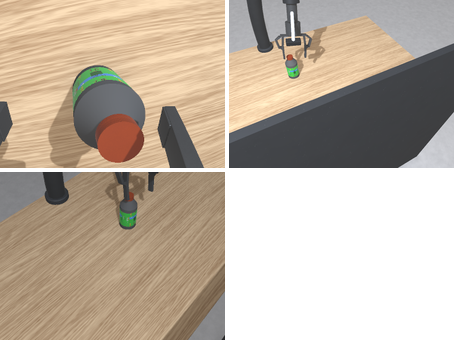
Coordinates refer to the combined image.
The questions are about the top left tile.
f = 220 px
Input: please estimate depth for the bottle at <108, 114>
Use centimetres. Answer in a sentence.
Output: The bottle at <108, 114> is at a depth of 14.3 centimetres.
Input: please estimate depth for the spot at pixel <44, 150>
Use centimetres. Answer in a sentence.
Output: The spot at pixel <44, 150> is at a depth of 26.1 centimetres.
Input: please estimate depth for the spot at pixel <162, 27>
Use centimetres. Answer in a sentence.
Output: The spot at pixel <162, 27> is at a depth of 25.0 centimetres.
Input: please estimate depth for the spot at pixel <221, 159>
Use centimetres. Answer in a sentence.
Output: The spot at pixel <221, 159> is at a depth of 32.5 centimetres.
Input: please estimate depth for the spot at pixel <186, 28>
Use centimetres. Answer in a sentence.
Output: The spot at pixel <186, 28> is at a depth of 25.6 centimetres.
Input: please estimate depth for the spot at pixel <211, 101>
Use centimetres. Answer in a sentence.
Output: The spot at pixel <211, 101> is at a depth of 29.0 centimetres.
